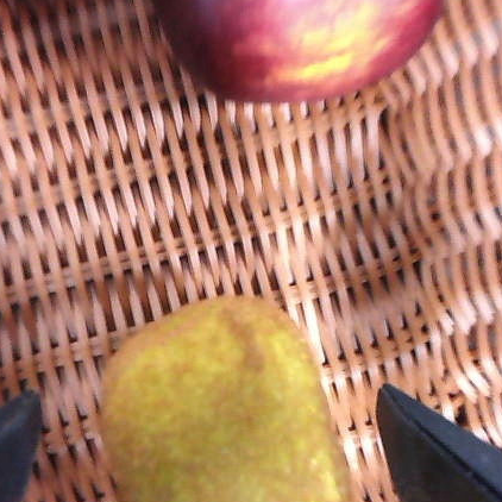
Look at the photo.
What distance along the pointing axis separates the jaws from the red-and-yellow apple (inches)? Leave out the unit.

0.4

How should I move — left/right, up/down — so the gripper aims at the red-and-yellow apple (inches)? Leave out the unit. Positive means left and down.

(-0.6, -3.1)

my fingertips and the yellowish fruit: how far apart (inches)? Leave out the unit.

0.7

